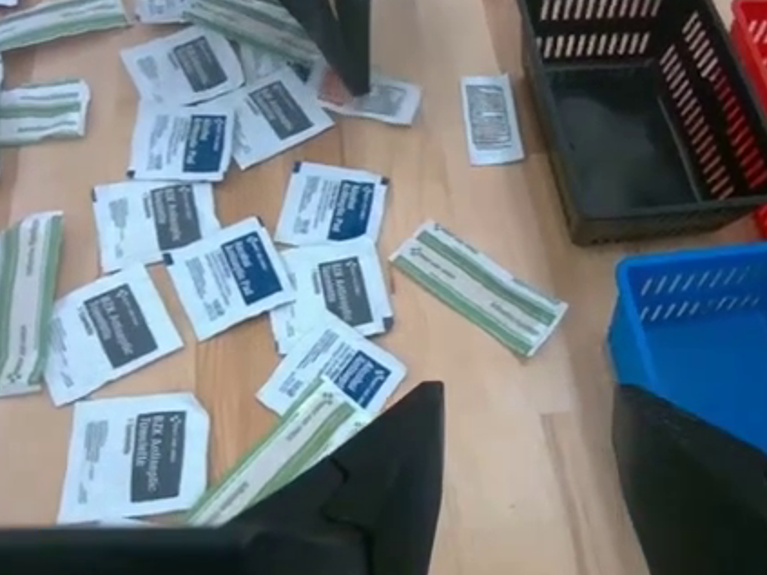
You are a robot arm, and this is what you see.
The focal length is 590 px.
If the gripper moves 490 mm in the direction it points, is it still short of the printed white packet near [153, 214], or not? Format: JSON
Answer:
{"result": false}
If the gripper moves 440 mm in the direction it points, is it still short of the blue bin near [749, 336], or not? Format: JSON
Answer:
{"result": false}
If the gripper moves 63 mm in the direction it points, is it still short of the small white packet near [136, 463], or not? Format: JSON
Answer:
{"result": true}
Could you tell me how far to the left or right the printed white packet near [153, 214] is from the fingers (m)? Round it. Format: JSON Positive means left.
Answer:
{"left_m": 0.17}
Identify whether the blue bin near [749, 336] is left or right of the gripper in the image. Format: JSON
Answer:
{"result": "right"}
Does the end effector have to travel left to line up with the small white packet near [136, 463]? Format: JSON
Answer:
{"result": true}
